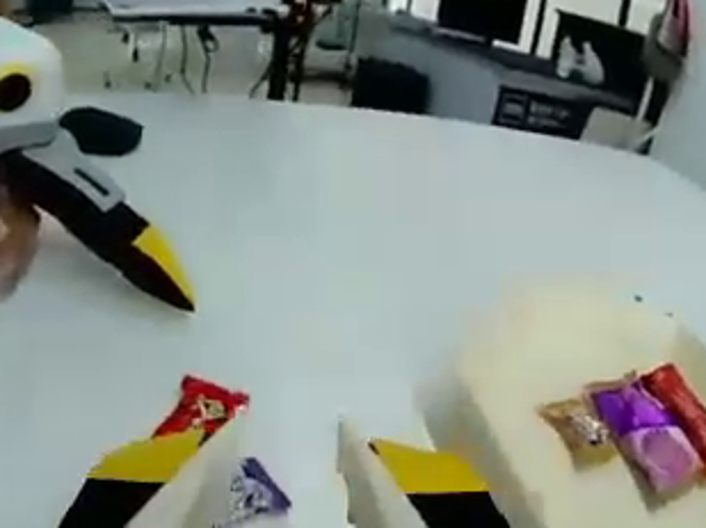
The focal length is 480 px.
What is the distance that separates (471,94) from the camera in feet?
7.499

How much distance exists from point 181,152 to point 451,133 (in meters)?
0.453

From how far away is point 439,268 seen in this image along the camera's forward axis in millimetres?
374

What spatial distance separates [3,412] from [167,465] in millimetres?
149

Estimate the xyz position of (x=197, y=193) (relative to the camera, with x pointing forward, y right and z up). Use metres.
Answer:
(0.385, -0.129, 0.059)

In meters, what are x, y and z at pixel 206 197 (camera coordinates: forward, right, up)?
(0.383, -0.120, 0.054)

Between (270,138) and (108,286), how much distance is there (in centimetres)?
32.1

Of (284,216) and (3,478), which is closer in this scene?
(3,478)

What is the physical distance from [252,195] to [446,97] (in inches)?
92.96

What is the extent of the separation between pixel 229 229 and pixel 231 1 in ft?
1.564

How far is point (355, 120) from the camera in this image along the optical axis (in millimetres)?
685

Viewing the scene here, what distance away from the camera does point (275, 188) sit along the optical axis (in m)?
0.425

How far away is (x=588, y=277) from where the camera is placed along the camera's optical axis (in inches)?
16.69

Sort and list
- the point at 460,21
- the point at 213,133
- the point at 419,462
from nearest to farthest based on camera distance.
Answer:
the point at 419,462 < the point at 213,133 < the point at 460,21

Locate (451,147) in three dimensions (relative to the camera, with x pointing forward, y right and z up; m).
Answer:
(0.674, 0.145, 0.164)

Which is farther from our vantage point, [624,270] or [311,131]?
[311,131]

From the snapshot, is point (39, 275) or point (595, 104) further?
point (595, 104)

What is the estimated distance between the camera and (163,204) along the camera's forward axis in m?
0.358

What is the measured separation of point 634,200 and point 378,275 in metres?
0.590

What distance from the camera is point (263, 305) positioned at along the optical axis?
28.8 centimetres

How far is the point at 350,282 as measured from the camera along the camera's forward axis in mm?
330

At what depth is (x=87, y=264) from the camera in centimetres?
27.2

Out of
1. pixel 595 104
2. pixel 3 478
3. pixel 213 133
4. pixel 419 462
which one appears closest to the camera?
pixel 419 462
